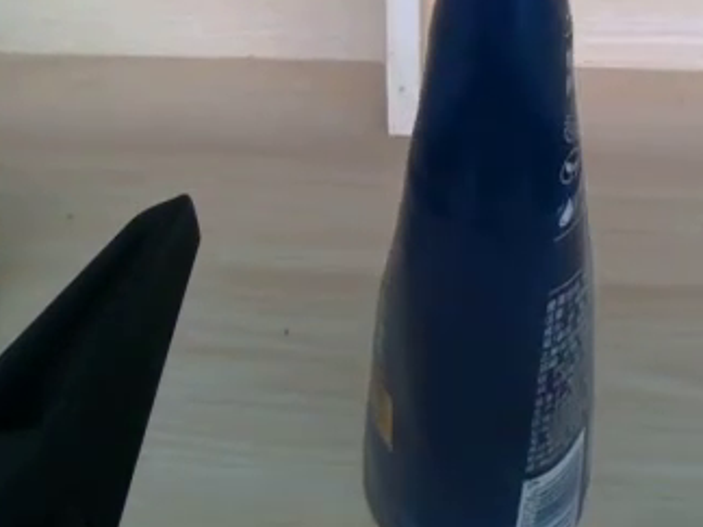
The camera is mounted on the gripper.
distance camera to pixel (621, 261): 29.7 centimeters
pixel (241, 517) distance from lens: 21.9 centimeters
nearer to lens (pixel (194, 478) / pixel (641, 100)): Pixel (194, 478)
